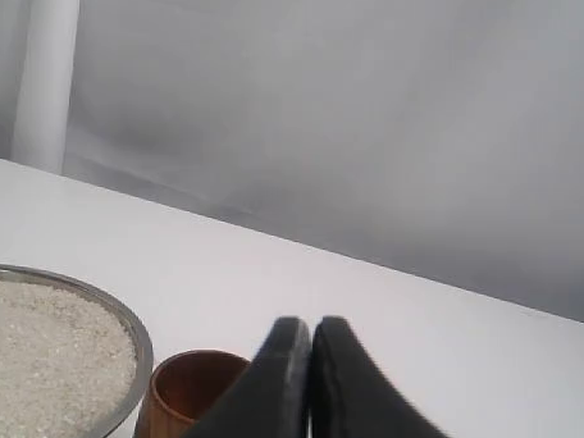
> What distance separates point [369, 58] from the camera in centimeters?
77.9
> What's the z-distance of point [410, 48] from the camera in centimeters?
76.1
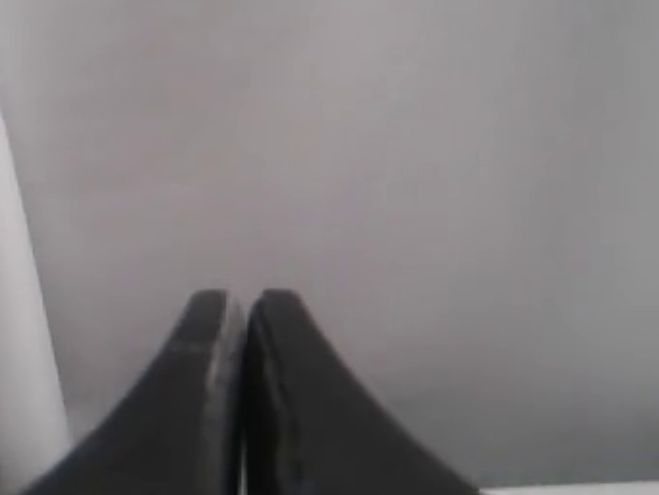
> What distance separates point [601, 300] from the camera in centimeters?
75.0
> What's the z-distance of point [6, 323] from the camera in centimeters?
80.9
